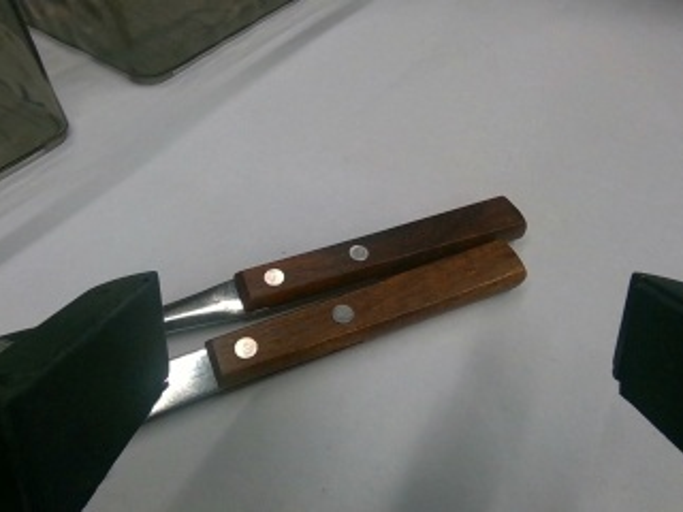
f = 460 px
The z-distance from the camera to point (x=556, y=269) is 16 cm.
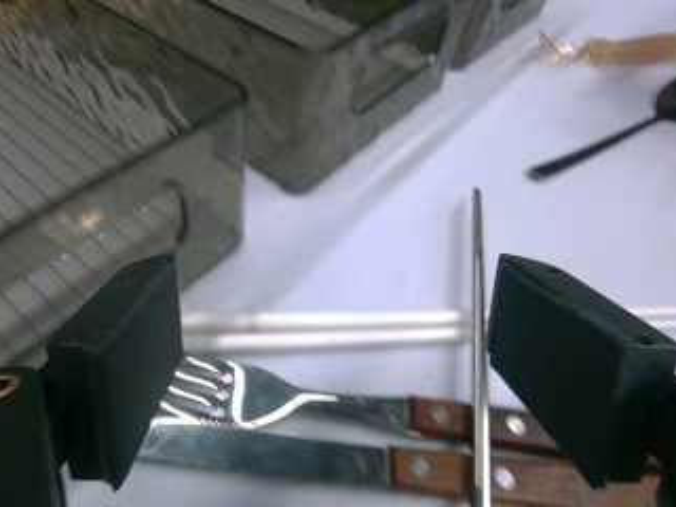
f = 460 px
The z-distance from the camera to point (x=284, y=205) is 23 cm.
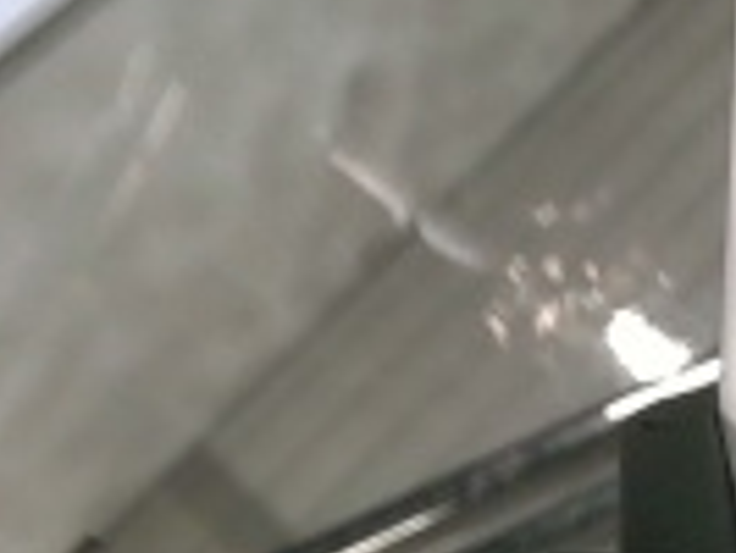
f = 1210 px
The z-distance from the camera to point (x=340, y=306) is 22 cm.
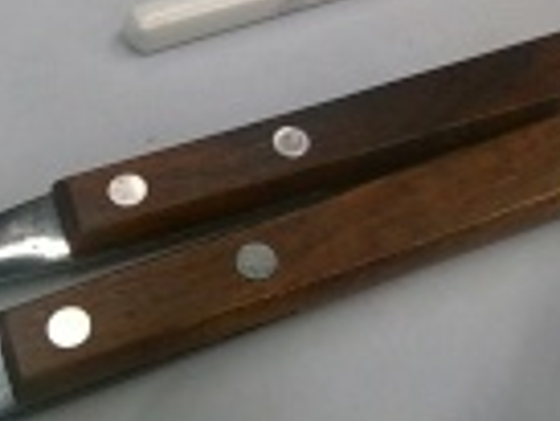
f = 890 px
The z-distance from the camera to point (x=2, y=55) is 16 cm.
